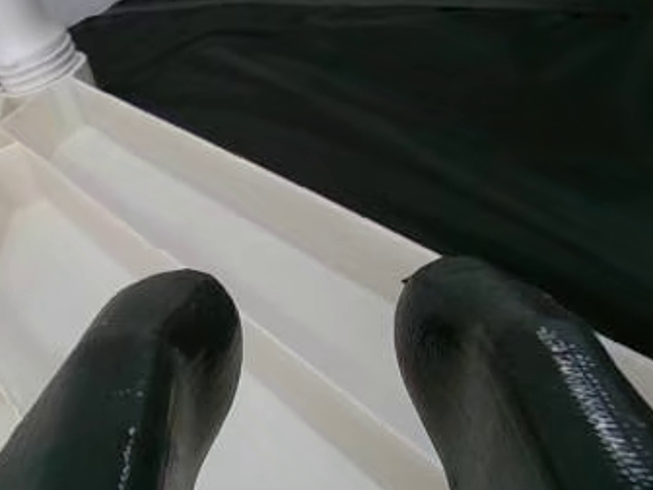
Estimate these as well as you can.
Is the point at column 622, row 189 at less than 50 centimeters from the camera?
yes
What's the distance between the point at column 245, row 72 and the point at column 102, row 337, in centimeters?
Straight line: 40.7 centimeters.
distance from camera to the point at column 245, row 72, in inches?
Estimated at 18.3 inches.
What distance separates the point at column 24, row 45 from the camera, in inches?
It's roughly 16.2 inches from the lens.
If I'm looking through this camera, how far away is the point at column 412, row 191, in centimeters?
Estimated at 32.1 centimeters.
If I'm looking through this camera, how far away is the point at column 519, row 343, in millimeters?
Depth: 75 millimeters.
